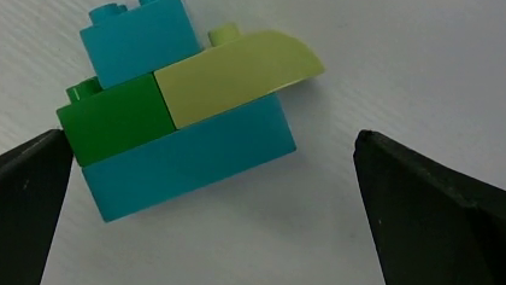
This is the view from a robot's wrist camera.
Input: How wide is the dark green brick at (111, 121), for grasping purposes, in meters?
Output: 0.019m.
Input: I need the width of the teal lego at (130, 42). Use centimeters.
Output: 2.0cm.
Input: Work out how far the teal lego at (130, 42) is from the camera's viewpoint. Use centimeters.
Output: 14.0cm.
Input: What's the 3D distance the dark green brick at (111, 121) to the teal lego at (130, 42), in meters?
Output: 0.024m.
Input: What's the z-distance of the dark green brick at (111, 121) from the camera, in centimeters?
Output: 14.2cm.
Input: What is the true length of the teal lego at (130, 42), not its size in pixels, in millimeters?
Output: 31mm.
